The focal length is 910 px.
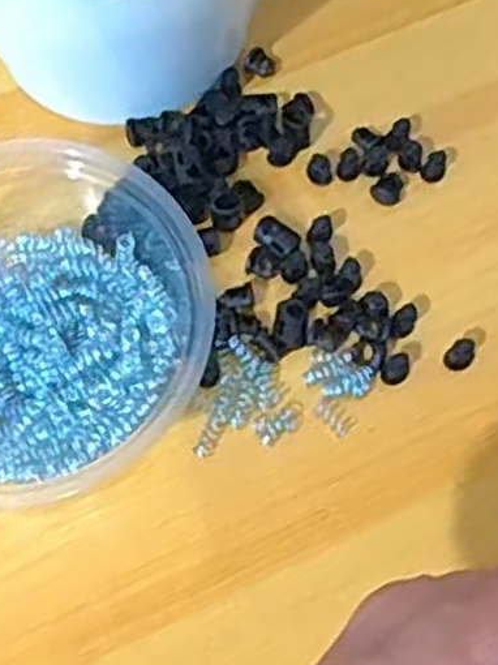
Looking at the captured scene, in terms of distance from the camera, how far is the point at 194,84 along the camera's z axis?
403mm

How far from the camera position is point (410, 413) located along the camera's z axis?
0.360 m

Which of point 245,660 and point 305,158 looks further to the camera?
point 305,158

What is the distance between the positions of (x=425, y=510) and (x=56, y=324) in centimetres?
15.6

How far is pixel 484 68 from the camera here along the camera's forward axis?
42.7 cm

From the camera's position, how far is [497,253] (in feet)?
1.280

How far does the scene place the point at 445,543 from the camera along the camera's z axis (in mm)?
345

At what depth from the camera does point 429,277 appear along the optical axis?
15.09 inches

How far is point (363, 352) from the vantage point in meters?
0.366

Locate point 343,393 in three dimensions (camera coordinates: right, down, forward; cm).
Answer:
(3.7, 2.3, 36.1)

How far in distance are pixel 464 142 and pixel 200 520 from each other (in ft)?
0.671

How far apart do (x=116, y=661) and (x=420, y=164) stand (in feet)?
0.778

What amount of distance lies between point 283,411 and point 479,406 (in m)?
0.076

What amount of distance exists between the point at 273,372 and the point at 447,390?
69 millimetres

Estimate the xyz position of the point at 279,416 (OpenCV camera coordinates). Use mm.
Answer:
(12, 32, 357)

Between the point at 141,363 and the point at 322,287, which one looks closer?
the point at 141,363

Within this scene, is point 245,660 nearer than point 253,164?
Yes

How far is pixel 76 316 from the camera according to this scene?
0.349 m

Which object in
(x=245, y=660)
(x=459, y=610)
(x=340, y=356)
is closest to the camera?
(x=459, y=610)

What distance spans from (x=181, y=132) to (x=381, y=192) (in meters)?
0.091

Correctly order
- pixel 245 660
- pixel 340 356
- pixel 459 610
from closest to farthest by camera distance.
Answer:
pixel 459 610 → pixel 245 660 → pixel 340 356

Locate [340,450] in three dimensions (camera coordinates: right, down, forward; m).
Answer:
(0.035, 0.045, 0.355)

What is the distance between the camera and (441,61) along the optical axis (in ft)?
1.389
